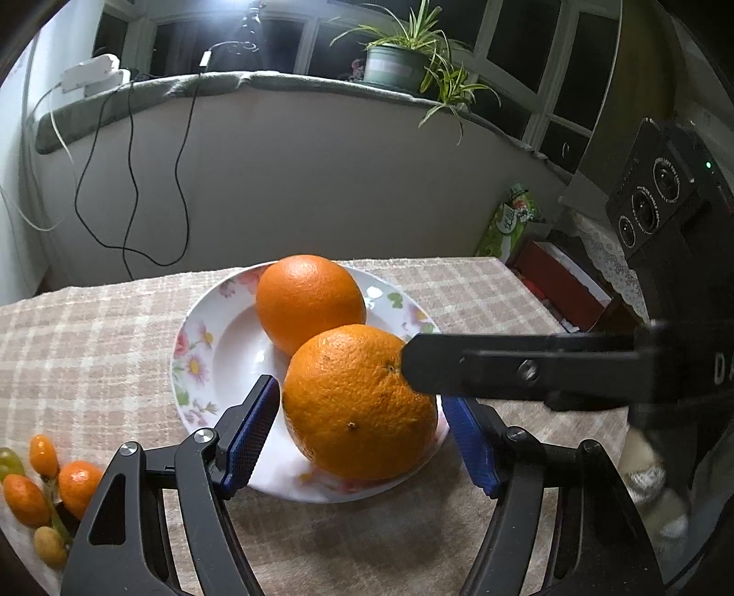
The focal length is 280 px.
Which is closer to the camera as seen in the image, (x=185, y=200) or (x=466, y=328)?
(x=466, y=328)

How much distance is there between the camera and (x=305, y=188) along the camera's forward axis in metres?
0.506

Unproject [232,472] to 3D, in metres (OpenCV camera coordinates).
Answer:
(-0.037, 0.049, 0.065)

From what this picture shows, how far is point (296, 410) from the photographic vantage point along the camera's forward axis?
0.105 metres

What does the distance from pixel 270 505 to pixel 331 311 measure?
115 mm

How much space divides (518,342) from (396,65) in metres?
0.616

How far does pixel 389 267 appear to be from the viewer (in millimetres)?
309

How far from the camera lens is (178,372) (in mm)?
130

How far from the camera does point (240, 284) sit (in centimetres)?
19.3

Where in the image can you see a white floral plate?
(202, 354)

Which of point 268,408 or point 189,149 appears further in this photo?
point 189,149

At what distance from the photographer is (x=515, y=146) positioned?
61.4 centimetres

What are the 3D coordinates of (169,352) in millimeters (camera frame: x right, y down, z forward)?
(-140, 35, 169)

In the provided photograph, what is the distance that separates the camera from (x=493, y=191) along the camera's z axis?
707mm

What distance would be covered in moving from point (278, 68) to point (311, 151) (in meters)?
0.837

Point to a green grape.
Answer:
(10,463)

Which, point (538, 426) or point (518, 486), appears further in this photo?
point (538, 426)

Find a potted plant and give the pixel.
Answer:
[403, 59]

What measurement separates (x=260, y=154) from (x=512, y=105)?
1.786 m

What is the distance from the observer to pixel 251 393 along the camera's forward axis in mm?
98
